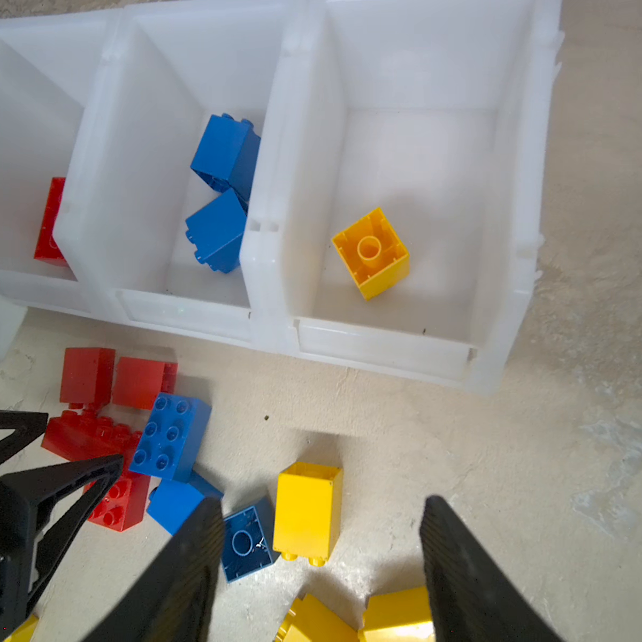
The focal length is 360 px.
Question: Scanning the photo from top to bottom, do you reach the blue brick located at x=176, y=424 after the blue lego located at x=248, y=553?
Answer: no

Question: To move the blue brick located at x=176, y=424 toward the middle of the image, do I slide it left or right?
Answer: right

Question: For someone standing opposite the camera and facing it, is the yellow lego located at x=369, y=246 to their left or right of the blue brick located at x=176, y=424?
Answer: left

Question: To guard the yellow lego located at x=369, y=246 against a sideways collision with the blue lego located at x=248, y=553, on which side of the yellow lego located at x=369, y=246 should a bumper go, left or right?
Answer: left

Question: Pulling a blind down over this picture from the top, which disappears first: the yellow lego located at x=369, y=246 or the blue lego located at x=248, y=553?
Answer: the yellow lego

